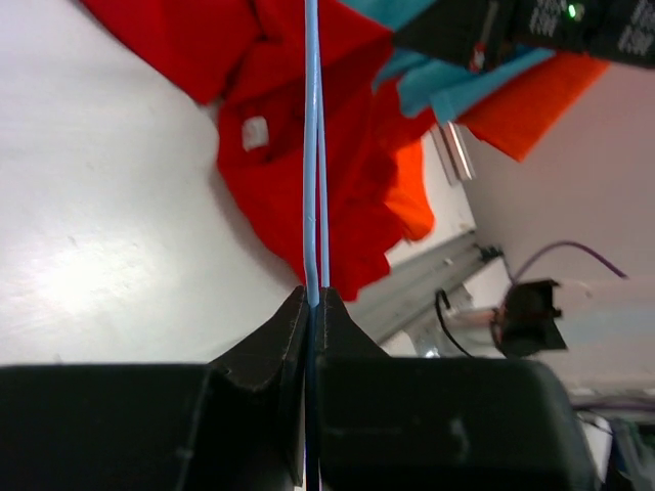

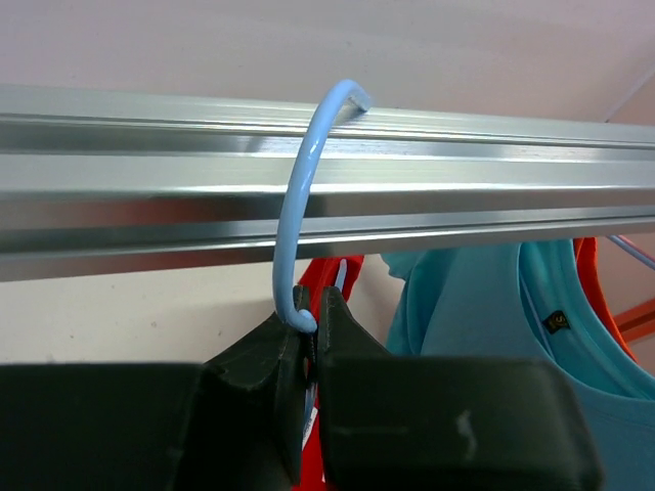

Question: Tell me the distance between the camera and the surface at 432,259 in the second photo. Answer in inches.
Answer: 20.4 in

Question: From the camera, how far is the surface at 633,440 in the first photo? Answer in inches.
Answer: 43.2 in

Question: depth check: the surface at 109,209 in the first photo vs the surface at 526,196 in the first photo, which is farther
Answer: the surface at 526,196 in the first photo

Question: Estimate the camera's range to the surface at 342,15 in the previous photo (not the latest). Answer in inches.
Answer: 14.1 in

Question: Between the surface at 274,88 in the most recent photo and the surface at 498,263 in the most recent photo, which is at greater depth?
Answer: the surface at 274,88 in the most recent photo

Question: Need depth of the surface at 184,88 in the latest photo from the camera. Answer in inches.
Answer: 17.0 in

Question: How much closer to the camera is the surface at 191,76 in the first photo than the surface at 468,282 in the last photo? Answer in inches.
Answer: 3.4 in

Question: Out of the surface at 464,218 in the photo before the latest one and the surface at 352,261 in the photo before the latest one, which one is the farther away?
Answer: the surface at 464,218 in the photo before the latest one

